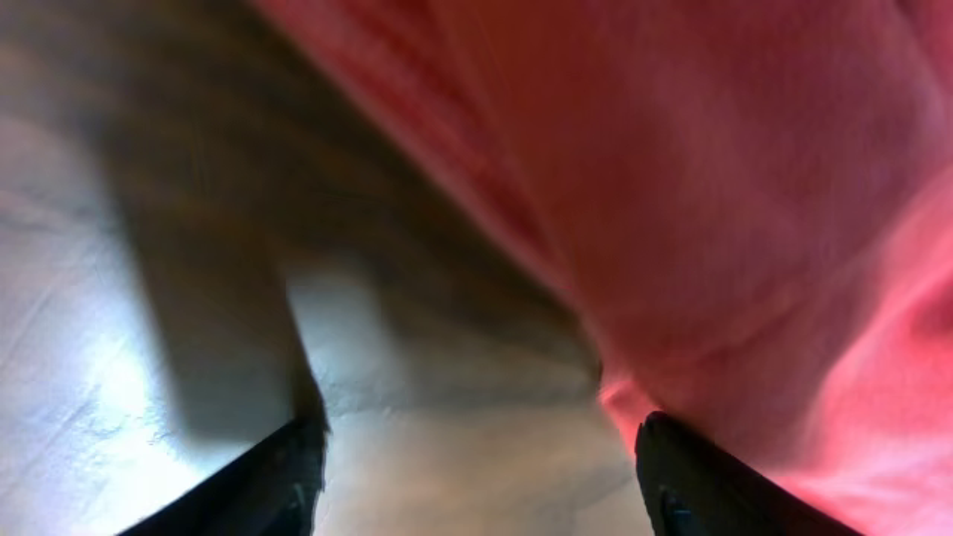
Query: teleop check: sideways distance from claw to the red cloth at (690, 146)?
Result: 3.9 centimeters right
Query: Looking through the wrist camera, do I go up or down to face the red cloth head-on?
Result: Up
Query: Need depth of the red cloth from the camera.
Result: Approximately 8.9 centimeters
